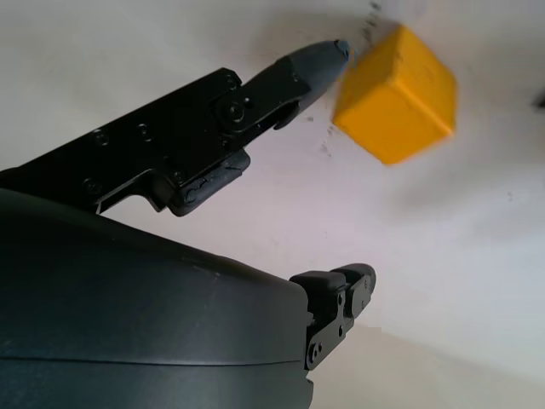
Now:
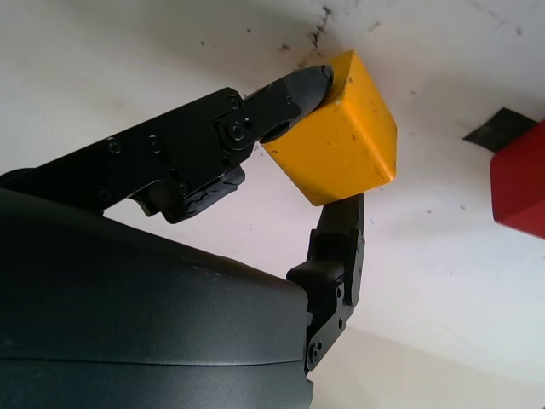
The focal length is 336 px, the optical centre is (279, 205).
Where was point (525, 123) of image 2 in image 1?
out of view
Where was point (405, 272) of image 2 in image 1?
[493, 277]
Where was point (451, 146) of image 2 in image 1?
[520, 119]
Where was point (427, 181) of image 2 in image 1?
[501, 163]
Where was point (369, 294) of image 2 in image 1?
[455, 308]
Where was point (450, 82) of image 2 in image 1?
[506, 50]
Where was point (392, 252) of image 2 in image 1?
[475, 253]
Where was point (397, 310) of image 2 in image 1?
[491, 328]
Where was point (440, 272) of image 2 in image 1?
[536, 274]
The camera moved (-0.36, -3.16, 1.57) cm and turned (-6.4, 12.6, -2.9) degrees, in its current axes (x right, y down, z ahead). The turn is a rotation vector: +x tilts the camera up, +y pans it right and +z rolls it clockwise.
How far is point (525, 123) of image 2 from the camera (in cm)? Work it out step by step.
Match in image 1: out of view, so can't triangulate
Estimated depth ≈ 16.5 cm
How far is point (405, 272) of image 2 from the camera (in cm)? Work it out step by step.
Match in image 1: (493, 277)
Lens distortion: small
With the camera's turn undone = (493, 277) rotated by (6.4, -12.6, 2.9) degrees = (395, 241)
Disparity in y = 241 − 272 = -31 px
Pixels from centre = 241 − 205 = 36 px
Depth = (focal length × move down − pixels from centre × move ahead) ÷ disparity = (336 × (-3.16) − 36 × 1.57) ÷ (-31) = (-1061.76 − 56.52) ÷ (-31) = -1118.28 ÷ (-31) = 36.1 cm
